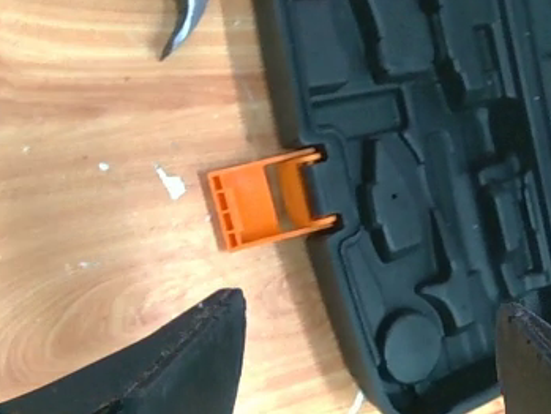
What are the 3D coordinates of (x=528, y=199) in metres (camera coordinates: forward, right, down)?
(0.327, 0.140, -0.004)

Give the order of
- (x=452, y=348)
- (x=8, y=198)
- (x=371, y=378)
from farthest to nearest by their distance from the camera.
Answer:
1. (x=452, y=348)
2. (x=371, y=378)
3. (x=8, y=198)

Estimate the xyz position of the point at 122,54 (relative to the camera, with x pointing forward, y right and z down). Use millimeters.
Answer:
(269, -62, -63)

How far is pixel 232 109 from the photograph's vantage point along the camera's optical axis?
0.29 metres

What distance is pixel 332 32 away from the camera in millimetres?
279

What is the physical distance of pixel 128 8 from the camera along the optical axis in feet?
0.89

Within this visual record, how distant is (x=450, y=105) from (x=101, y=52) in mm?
174

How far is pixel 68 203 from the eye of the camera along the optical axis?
25.7 centimetres

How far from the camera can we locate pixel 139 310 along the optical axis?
266 millimetres

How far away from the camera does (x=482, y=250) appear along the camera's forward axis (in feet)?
1.07

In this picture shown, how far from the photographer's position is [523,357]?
115mm

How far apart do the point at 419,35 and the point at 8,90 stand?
7.14 inches

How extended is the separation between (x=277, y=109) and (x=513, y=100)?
5.29 inches

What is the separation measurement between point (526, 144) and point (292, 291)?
0.15 metres

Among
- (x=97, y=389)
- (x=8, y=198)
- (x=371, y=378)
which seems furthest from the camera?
(x=371, y=378)

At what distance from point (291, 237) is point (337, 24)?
0.10 meters

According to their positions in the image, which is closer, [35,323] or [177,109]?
[35,323]

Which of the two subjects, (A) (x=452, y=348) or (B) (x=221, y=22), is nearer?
(B) (x=221, y=22)

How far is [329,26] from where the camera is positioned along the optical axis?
27.8cm

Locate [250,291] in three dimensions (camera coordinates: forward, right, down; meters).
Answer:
(0.286, -0.011, 0.039)

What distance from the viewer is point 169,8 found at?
0.28 m

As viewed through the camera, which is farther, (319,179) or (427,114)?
(427,114)
